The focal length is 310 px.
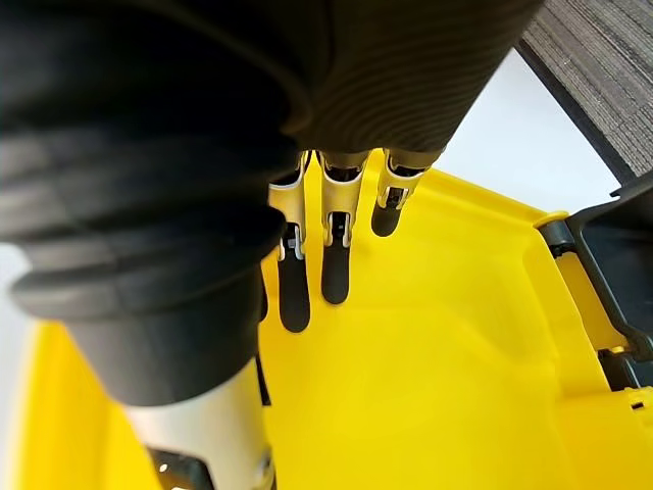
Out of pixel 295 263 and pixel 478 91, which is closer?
pixel 478 91

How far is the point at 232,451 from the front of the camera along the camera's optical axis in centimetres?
6.7

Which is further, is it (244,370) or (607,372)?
(607,372)

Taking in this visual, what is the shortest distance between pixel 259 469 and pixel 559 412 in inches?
9.30

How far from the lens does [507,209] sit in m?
0.25

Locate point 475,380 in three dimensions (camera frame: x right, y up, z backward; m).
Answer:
(0.105, -0.081, -0.204)

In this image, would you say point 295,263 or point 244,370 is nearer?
point 244,370

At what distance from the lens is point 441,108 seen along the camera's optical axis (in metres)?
0.07

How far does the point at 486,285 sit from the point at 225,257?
236 millimetres

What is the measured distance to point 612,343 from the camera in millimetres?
209

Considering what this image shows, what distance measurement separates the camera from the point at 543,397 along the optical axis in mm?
214

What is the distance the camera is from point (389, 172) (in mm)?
121

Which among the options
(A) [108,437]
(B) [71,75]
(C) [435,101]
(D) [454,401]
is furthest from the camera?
(D) [454,401]

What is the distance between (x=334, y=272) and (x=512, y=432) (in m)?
0.16

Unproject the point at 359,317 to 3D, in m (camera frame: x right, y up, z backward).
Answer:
(0.025, -0.035, -0.182)

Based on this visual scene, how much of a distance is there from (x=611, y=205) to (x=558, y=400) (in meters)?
0.14

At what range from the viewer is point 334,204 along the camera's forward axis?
0.14m

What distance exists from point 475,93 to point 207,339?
0.240 ft

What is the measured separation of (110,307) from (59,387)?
111 millimetres

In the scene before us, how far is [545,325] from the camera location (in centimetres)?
23.9

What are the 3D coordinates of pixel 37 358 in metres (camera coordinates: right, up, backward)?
(-0.108, -0.039, -0.119)

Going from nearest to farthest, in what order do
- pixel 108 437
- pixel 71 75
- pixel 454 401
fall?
pixel 71 75 < pixel 108 437 < pixel 454 401

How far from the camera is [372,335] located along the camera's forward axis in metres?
0.18
